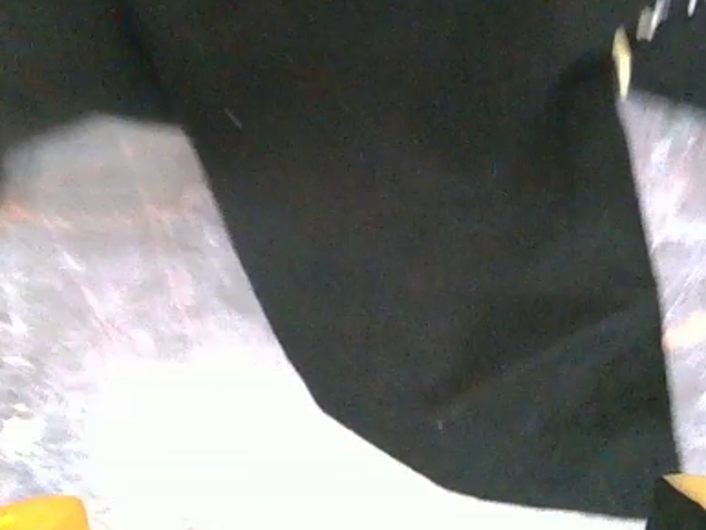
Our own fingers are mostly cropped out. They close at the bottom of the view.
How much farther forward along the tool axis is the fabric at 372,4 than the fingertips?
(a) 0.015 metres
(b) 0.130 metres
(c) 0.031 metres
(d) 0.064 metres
(b)
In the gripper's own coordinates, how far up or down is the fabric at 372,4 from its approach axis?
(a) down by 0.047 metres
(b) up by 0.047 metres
(b)
